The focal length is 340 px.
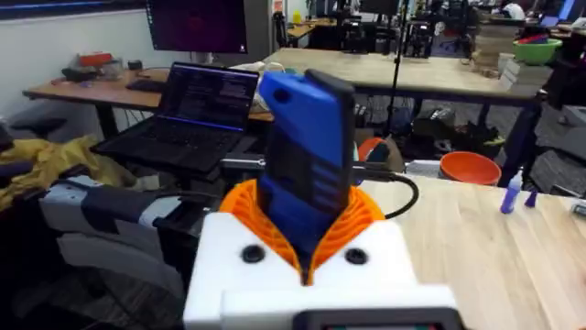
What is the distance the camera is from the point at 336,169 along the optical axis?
162 millimetres

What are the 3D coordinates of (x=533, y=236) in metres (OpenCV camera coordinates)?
(0.474, 0.153, 0.671)

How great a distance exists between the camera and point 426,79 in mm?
2147

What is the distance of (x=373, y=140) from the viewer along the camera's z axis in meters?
1.134

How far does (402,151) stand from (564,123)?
6.530 ft

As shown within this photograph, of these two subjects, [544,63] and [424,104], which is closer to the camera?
[544,63]

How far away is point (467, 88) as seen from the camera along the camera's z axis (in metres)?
1.972

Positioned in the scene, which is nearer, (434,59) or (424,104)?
(434,59)

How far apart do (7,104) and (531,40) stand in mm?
2824

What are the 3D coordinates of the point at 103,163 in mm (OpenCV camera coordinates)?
(-924, 17, 1591)

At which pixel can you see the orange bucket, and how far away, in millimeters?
(470, 167), 953 millimeters

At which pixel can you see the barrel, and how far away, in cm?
(307, 183), 16.4 cm

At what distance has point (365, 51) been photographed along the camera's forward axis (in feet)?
9.631

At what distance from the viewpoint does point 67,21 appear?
1.950m

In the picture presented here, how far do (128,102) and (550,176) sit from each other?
9.107 feet

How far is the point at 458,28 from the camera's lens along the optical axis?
4528 mm

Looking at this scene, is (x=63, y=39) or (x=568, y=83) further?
(x=568, y=83)

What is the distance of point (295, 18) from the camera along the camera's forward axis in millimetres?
4161

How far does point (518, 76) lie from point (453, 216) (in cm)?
154.8
